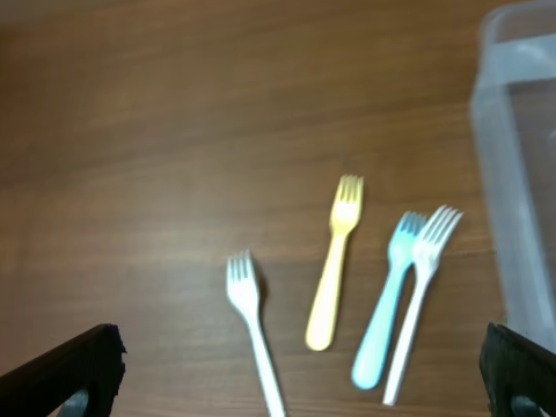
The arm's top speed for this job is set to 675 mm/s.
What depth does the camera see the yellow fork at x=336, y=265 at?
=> Seen from the camera, the yellow fork at x=336, y=265 lies at a depth of 33.8 centimetres.
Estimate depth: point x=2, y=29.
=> The range from the camera to point x=2, y=29 is 60.1 centimetres.
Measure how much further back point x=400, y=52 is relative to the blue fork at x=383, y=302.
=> From the viewpoint, point x=400, y=52 is farther than the blue fork at x=383, y=302 by approximately 8.0 centimetres.
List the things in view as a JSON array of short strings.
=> ["yellow fork", "blue fork", "white fork", "pale fork", "clear plastic container", "brown wooden surface", "black gripper fingers"]
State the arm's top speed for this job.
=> 675 mm/s
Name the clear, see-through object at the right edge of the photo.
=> A clear plastic container
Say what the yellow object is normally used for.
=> It is used for picking up and eating food.
